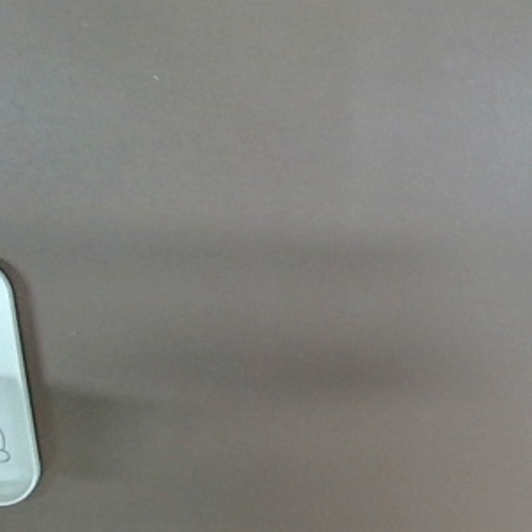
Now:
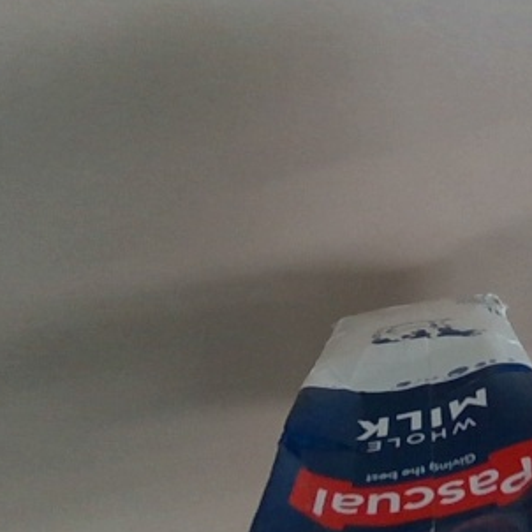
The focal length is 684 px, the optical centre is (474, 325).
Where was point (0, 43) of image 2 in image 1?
[246, 143]
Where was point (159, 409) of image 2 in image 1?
[240, 374]
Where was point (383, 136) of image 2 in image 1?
[428, 243]
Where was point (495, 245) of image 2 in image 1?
[479, 328]
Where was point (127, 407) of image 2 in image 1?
[222, 367]
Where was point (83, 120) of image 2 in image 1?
[269, 191]
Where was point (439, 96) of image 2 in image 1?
[466, 229]
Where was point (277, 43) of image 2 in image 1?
[385, 178]
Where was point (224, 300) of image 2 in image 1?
[306, 314]
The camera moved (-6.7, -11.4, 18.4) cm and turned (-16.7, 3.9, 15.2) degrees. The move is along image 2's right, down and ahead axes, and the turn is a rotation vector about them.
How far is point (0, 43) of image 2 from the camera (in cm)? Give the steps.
Same point in image 1: (246, 143)
Lens distortion: too large to triangulate
Depth ≈ 28.5 cm
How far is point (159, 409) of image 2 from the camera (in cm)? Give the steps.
Same point in image 1: (240, 374)
Lens distortion: small
With the camera's turn undone = (240, 374) rotated by (16.7, -3.9, -15.2) degrees = (180, 242)
Shift in y = 242 − 409 = -167 px
Pixels from centre = 242 − 325 = -83 px
Depth = (focal length × move down − pixels from centre × move ahead) / shift = (684 × (-11.4) − (-83) × 18.4) / (-167) = (-7797.6 − (-1527.2)) / (-167) = -6270.4 / (-167) = 37.5 cm
